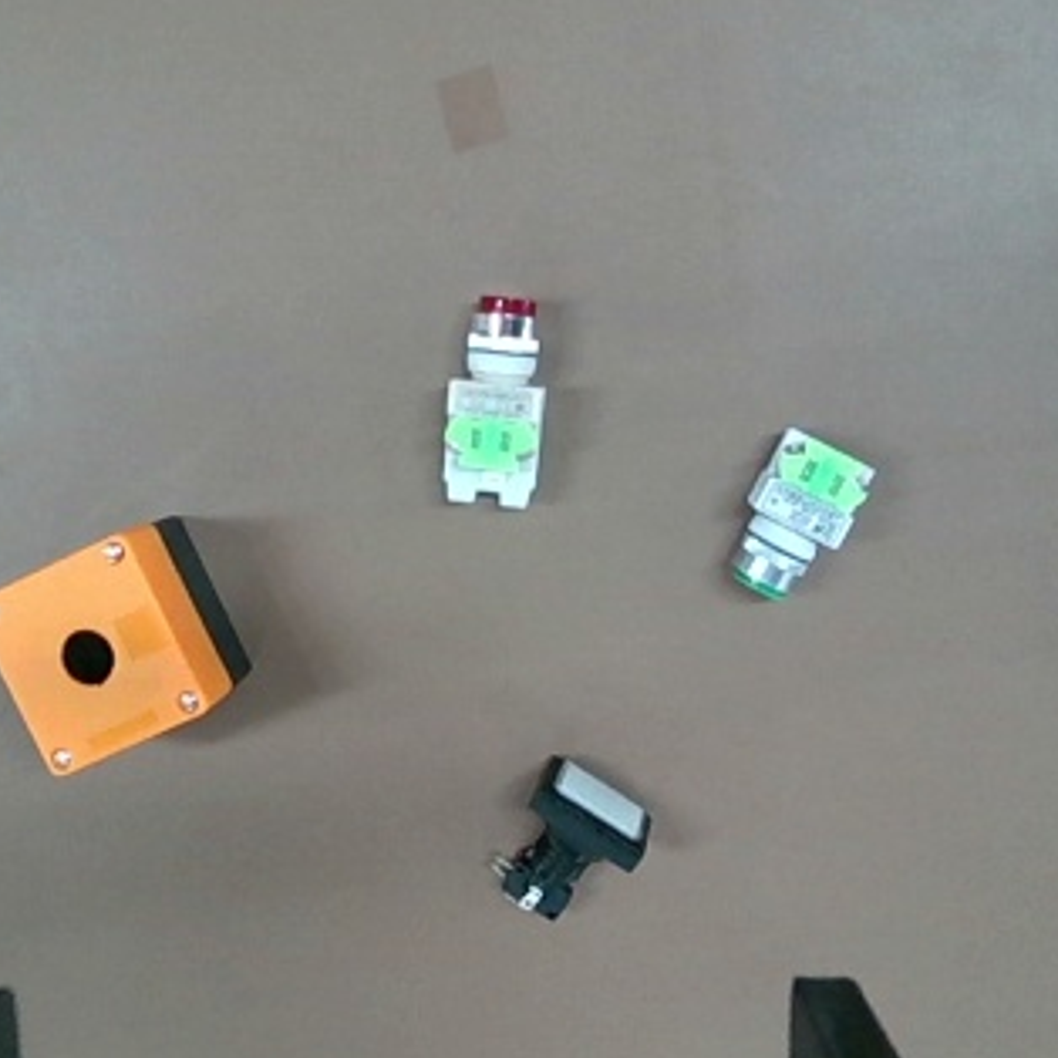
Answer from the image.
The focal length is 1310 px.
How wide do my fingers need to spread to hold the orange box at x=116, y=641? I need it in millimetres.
88 millimetres
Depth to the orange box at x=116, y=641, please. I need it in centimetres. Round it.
51 centimetres
